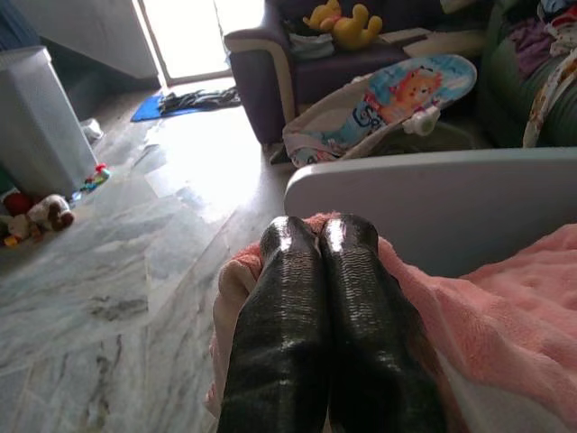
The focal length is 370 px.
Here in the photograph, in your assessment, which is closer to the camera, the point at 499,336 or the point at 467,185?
the point at 499,336

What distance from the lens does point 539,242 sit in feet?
0.929

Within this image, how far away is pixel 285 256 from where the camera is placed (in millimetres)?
72

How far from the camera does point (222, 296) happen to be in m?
0.104

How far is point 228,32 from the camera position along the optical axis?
1.415m

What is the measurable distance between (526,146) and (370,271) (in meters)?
1.206

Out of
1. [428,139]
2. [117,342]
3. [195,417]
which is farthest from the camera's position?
[428,139]

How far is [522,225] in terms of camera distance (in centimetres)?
34.5

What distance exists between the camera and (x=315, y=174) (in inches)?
14.17

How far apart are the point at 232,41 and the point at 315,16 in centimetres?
44.8

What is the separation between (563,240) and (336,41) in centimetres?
148.8

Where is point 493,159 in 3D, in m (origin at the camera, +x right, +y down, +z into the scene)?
(0.181, -0.052, 0.323)

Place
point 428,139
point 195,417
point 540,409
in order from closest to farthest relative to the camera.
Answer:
point 540,409 → point 195,417 → point 428,139

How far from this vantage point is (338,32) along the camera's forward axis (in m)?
1.519

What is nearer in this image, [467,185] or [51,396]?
[467,185]

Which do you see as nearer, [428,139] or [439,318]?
[439,318]

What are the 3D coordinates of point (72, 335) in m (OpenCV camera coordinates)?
(-0.638, 0.341, 1.058)

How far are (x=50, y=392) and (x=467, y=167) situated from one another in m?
1.108

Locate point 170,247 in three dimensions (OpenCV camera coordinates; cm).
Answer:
(-42.2, 10.4, 127.9)

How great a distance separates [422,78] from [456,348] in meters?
1.389

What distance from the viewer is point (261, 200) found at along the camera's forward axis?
140.4 centimetres

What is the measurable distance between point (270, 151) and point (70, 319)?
3.333 ft

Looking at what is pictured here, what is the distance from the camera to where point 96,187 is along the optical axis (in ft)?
5.409
